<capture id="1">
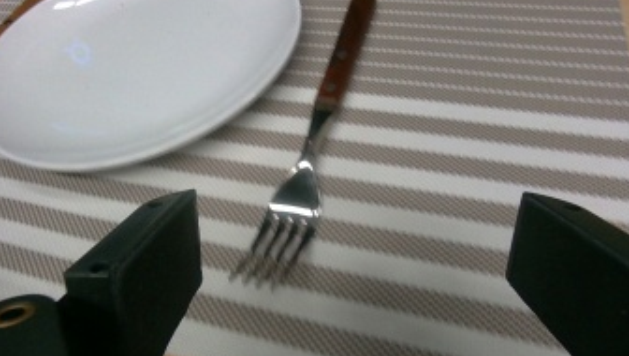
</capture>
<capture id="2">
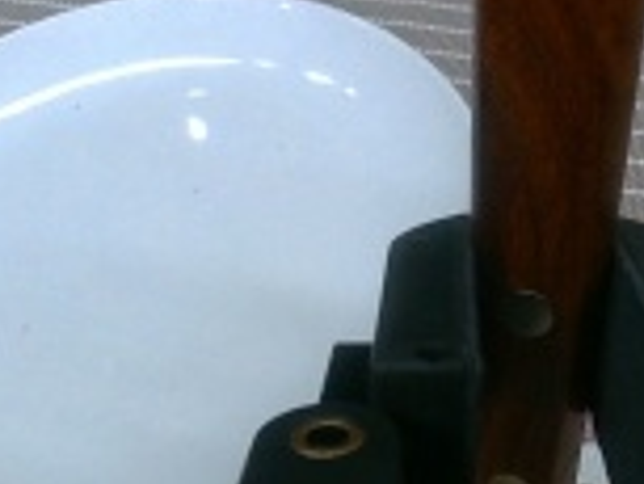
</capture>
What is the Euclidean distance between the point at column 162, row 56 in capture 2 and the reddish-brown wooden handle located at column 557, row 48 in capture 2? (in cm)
26.1
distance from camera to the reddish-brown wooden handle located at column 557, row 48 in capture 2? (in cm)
7.7
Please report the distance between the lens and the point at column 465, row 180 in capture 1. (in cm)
18.4
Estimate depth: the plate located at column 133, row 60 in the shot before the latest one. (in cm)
26.3
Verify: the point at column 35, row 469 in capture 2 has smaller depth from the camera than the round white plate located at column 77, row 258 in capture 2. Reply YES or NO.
YES
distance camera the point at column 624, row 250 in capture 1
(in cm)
6.9
